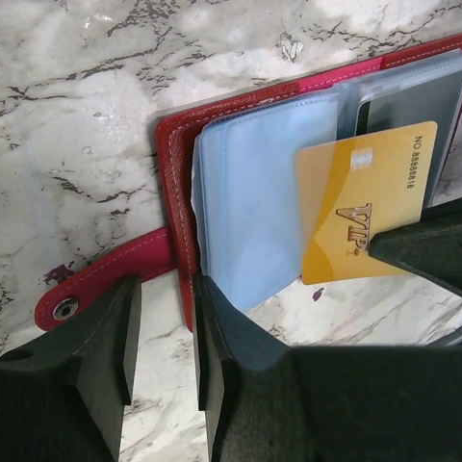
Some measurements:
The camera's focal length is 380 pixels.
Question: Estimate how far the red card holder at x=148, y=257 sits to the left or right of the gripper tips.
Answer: 0.7 centimeters to the left.

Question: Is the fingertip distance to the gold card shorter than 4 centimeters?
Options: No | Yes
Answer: No

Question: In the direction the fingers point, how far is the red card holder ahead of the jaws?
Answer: 0.7 centimeters.

